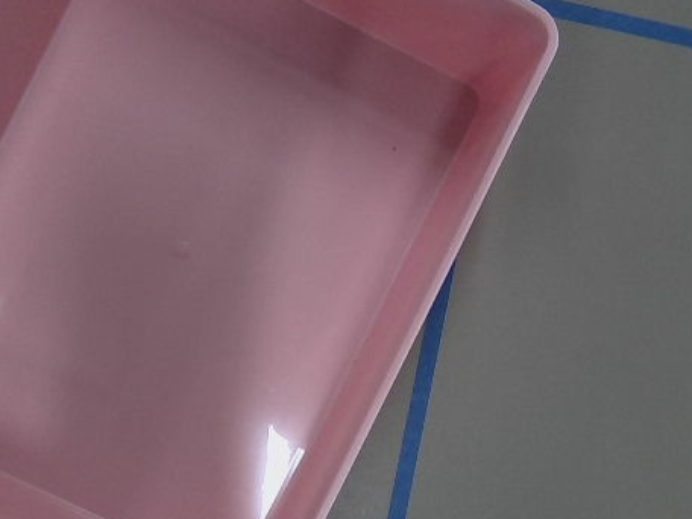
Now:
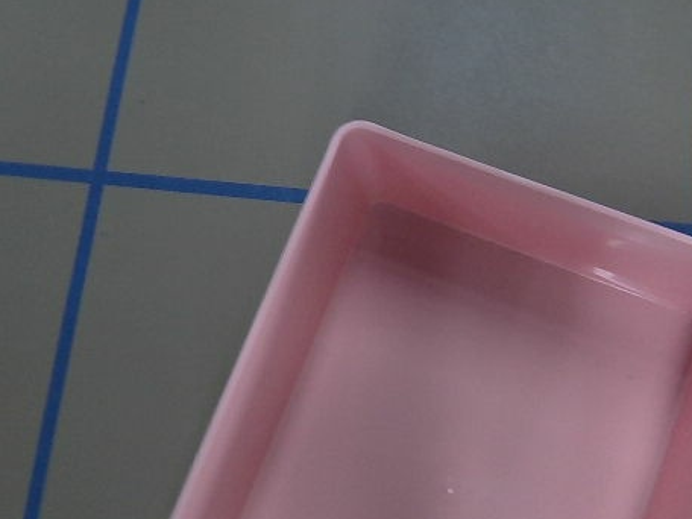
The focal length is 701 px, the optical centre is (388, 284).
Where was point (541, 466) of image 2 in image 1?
[285, 235]
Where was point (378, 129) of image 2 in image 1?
out of view
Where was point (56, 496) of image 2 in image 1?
out of view
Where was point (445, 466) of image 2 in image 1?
[179, 227]
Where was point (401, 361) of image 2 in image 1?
[138, 106]
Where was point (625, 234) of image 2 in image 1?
out of view
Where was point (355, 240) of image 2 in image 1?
out of view
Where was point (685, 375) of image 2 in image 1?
[452, 150]
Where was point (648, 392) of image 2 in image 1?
[411, 165]
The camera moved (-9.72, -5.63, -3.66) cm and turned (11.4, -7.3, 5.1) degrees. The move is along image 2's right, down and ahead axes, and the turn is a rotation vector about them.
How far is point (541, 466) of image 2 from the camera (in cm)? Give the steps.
Match in image 1: (285, 235)
Lens distortion: small
Corrected for the turn = (285, 235) rotated by (-11.4, 7.3, -5.1) degrees = (377, 380)
Shift in x = 377 - 541 = -164 px
Pixels from centre = 377 - 388 = -11 px
Depth = (focal length * move right - pixels from centre * move ahead) / shift = (701 * (-9.72) - (-11) * (-3.66)) / (-164) = (-6813.72 - 40.26) / (-164) = -6853.98 / (-164) = 41.8 cm
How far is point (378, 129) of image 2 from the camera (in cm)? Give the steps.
Match in image 1: out of view, so can't triangulate
Depth ≈ 36.2 cm
